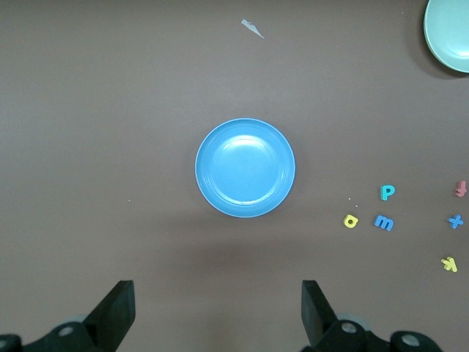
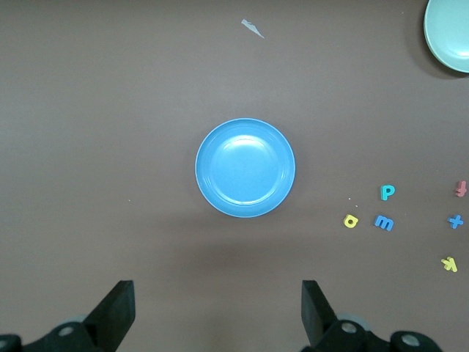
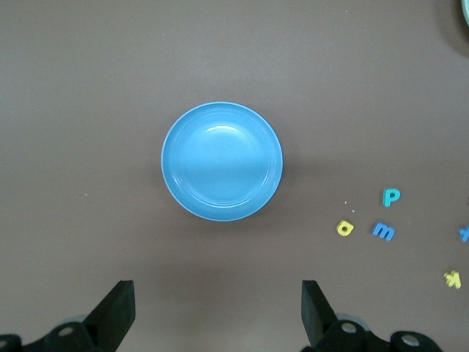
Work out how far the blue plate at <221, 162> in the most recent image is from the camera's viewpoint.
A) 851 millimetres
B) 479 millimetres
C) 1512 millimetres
B
